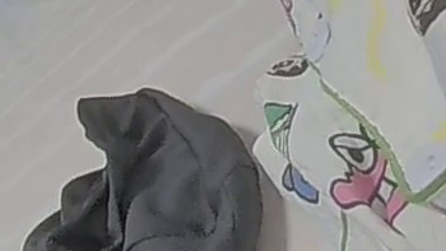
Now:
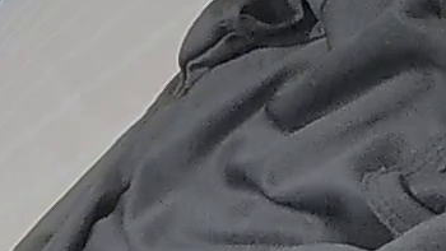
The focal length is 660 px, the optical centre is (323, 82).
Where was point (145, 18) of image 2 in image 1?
[2, 215]
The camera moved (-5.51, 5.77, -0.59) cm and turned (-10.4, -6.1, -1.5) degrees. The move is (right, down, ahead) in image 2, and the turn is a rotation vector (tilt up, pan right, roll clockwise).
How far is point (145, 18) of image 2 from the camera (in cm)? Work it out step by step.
Match in image 1: (2, 215)
Lens distortion: too large to triangulate
Depth by eye ≈ 49.6 cm
